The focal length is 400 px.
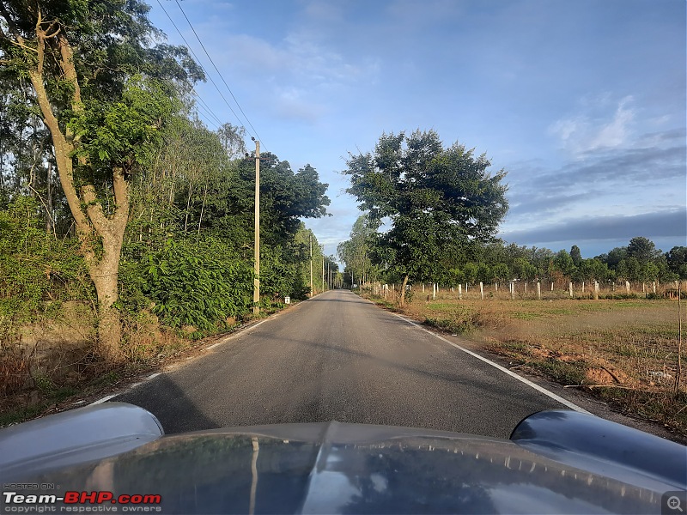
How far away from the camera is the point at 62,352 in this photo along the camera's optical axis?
322 inches

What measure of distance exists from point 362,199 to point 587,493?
2348 centimetres

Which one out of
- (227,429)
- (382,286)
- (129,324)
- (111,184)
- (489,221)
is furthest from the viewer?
(382,286)

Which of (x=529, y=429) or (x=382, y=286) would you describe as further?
(x=382, y=286)

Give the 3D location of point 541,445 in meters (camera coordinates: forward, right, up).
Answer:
(2.36, 1.16, -1.10)

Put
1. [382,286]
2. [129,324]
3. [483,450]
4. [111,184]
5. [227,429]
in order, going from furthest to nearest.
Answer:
[382,286] > [111,184] > [129,324] > [227,429] > [483,450]

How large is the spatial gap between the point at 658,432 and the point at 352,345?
6.79 metres

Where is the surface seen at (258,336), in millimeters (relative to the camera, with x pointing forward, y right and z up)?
(12141, -2544, -2389)

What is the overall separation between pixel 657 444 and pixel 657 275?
62.5m

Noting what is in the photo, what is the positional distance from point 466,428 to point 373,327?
10557mm

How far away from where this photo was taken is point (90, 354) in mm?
8133

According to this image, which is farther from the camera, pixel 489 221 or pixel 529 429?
pixel 489 221

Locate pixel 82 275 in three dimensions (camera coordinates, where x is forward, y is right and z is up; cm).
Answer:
(938, -605, -41)

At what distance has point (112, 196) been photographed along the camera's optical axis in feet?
34.1

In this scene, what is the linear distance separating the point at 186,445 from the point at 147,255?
982cm

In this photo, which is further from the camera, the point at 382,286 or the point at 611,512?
the point at 382,286

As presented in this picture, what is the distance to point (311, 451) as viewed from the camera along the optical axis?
201cm

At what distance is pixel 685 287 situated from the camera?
14.0 metres

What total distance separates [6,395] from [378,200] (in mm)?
19677

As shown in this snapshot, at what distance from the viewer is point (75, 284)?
30.3 feet

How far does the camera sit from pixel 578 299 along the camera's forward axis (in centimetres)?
3566

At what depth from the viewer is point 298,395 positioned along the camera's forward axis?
5.61 m

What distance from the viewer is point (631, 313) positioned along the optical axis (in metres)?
21.2
